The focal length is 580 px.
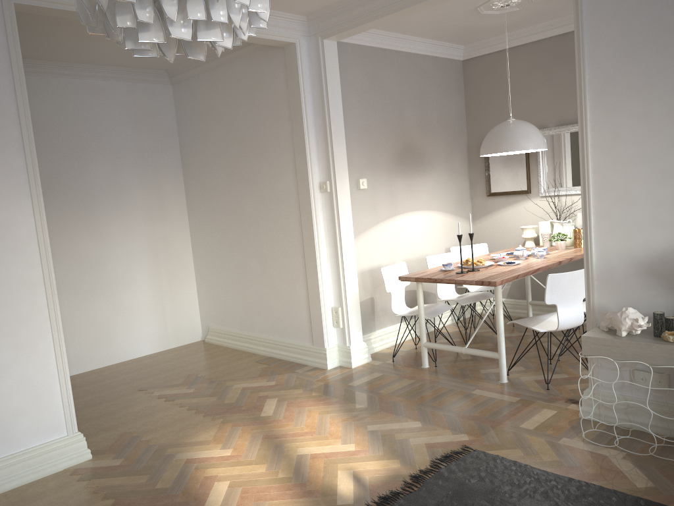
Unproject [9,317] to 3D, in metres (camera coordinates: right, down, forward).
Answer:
(-1.79, 0.30, 3.19)

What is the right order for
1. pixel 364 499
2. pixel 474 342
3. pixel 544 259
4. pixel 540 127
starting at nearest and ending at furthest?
1. pixel 364 499
2. pixel 544 259
3. pixel 474 342
4. pixel 540 127

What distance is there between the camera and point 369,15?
13.6 ft

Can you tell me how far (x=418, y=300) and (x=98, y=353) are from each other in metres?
3.09

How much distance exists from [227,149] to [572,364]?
3.48m

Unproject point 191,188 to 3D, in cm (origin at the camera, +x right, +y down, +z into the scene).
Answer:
(-149, -75, 598)

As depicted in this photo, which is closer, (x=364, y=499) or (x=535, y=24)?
(x=364, y=499)

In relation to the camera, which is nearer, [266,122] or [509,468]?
[509,468]

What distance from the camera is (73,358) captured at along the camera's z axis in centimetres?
534

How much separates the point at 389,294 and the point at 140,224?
8.36 ft

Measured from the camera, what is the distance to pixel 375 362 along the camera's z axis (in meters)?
4.87

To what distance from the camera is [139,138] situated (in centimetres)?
574

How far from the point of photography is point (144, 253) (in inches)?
228

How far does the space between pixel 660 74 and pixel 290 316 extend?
10.9ft

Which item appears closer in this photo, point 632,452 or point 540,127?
point 632,452

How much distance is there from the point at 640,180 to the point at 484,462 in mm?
1665

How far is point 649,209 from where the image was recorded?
119 inches

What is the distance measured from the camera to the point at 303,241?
4.84 metres

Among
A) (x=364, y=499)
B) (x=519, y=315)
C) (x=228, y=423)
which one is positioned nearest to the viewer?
(x=364, y=499)

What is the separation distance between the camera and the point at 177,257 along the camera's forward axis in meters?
6.05

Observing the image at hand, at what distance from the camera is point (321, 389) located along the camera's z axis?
4.32m

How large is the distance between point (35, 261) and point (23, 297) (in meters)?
0.21

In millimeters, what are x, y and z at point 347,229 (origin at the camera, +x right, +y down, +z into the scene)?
(88, -265, 4750)
